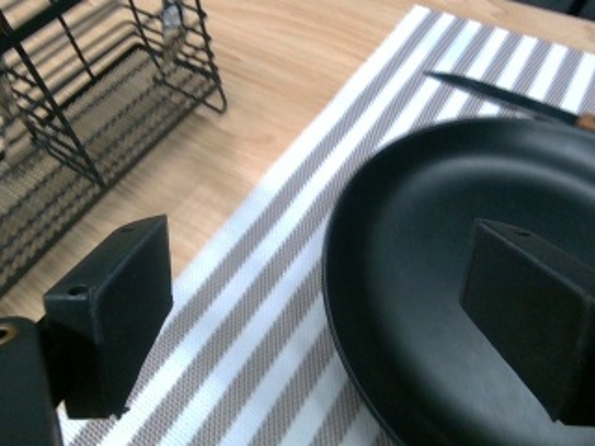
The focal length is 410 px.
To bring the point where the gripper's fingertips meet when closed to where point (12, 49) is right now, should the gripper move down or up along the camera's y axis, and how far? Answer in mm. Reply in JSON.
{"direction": "up", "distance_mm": 70}

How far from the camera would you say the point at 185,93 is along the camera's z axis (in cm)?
29.2

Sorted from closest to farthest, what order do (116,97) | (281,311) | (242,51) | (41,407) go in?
(41,407) < (281,311) < (116,97) < (242,51)

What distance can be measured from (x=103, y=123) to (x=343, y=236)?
0.653 feet

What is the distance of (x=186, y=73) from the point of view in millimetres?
306

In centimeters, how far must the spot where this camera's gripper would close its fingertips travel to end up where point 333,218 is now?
9.9

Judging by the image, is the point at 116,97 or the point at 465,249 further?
the point at 116,97

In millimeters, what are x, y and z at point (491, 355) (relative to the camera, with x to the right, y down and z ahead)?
(91, 62, 193)

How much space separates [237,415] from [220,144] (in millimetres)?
173

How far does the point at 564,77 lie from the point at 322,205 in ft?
0.708

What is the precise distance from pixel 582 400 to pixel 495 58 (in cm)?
31.6

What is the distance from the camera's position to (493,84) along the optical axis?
30.6 centimetres

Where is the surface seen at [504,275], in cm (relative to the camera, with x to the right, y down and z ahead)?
(4.3, 1.1, 8.6)

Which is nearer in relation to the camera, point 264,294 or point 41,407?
point 41,407

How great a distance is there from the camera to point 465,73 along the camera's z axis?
1.030 feet

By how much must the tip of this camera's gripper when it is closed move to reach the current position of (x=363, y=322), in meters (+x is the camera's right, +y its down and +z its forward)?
(0.028, 0.040, 0.079)

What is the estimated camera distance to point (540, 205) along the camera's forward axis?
237 mm

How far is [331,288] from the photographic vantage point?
0.630ft

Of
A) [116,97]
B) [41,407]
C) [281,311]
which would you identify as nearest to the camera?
[41,407]

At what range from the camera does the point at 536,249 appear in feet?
0.270

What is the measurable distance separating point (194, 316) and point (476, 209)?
6.66 inches

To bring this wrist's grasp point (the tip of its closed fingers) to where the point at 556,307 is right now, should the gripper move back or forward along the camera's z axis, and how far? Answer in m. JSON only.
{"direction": "back", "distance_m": 0.040}

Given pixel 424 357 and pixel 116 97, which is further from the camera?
pixel 116 97

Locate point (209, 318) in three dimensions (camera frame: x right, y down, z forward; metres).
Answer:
(-0.047, 0.051, 0.211)

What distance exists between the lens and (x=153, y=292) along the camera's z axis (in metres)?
0.086

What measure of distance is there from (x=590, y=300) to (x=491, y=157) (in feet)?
0.670

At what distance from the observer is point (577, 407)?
71mm
